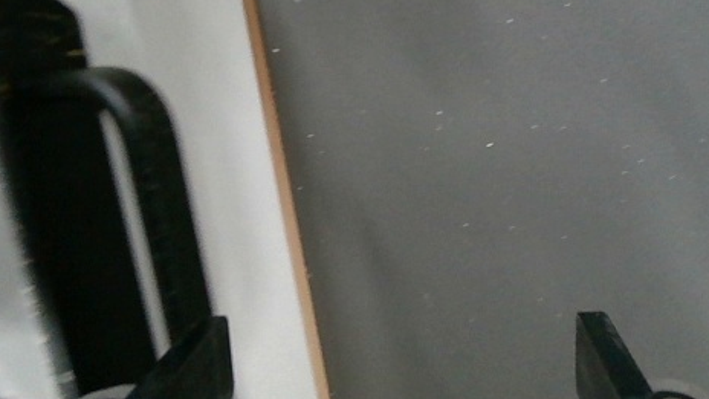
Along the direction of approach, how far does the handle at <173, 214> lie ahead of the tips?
1.0 centimeters
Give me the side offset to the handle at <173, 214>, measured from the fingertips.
left: 6.8 centimeters
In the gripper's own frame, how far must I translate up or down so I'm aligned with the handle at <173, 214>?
up: 3.6 centimeters
